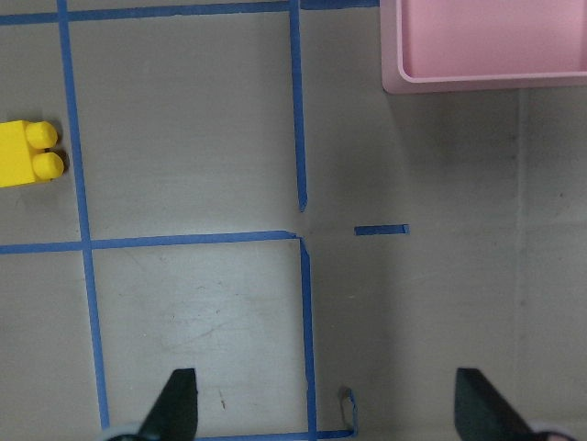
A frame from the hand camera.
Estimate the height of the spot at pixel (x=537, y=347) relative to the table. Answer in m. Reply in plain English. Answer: Measured up from the table, the spot at pixel (x=537, y=347) is at 0.00 m.
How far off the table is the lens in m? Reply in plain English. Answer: The camera is 0.47 m above the table.
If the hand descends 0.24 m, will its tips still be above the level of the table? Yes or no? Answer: Yes
